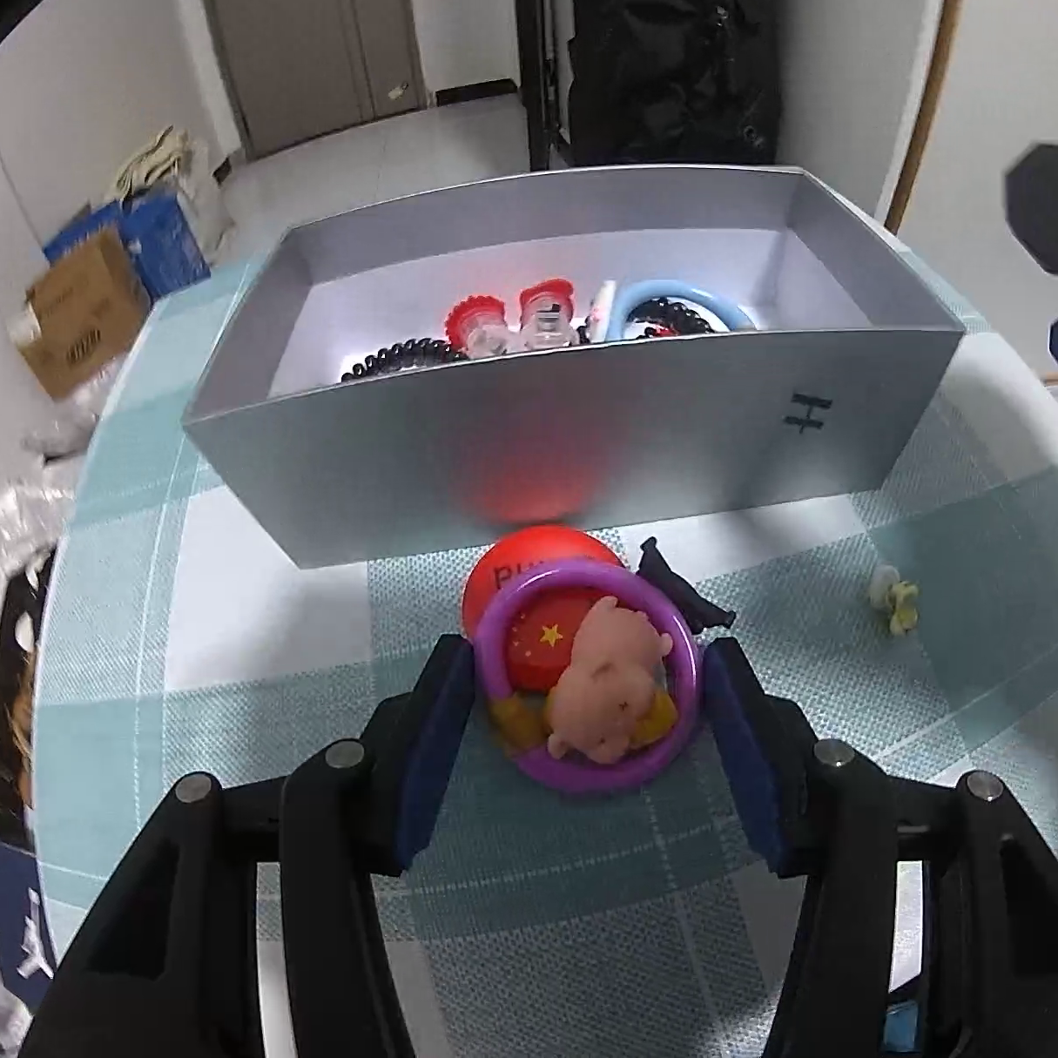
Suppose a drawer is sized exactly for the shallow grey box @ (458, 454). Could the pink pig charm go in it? yes
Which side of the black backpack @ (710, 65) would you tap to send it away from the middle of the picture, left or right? left
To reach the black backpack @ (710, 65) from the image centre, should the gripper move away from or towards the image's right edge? towards
